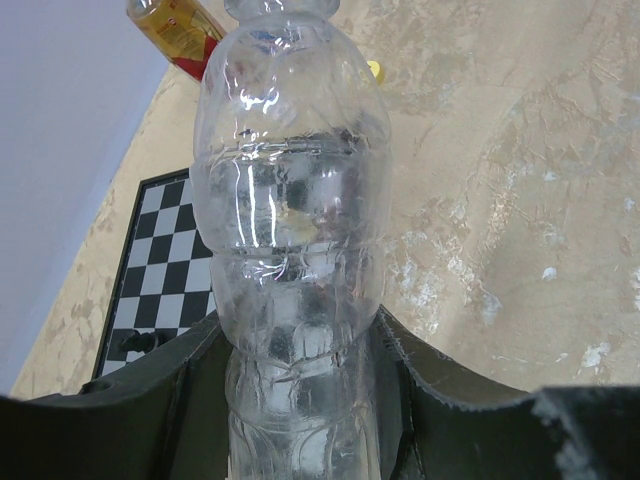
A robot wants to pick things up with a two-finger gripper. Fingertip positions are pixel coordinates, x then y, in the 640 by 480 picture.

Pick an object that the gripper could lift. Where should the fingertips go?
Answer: [[138, 326], [159, 363]]

